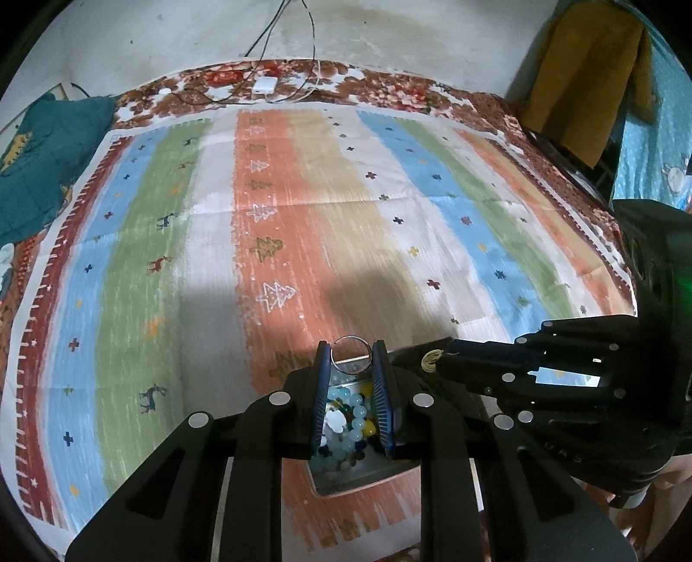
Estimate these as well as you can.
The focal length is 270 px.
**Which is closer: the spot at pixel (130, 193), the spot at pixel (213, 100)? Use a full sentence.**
Looking at the spot at pixel (130, 193) and the spot at pixel (213, 100), the camera sits closer to the spot at pixel (130, 193).

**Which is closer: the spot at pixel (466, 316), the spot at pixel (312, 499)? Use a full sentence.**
Looking at the spot at pixel (466, 316) and the spot at pixel (312, 499), the camera sits closer to the spot at pixel (312, 499).

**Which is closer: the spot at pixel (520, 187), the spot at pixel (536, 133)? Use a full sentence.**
Looking at the spot at pixel (520, 187) and the spot at pixel (536, 133), the camera sits closer to the spot at pixel (520, 187).

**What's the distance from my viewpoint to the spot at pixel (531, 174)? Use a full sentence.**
The camera is separated from the spot at pixel (531, 174) by 0.708 metres.

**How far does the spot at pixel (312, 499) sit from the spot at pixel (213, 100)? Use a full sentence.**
The segment joining the spot at pixel (213, 100) and the spot at pixel (312, 499) has a length of 0.893 metres.

